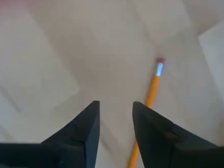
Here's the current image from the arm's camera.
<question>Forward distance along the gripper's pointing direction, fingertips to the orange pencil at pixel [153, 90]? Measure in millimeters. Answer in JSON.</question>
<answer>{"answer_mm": 80}</answer>
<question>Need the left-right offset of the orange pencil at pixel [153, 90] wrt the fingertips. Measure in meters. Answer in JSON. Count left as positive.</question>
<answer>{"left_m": -0.049}</answer>
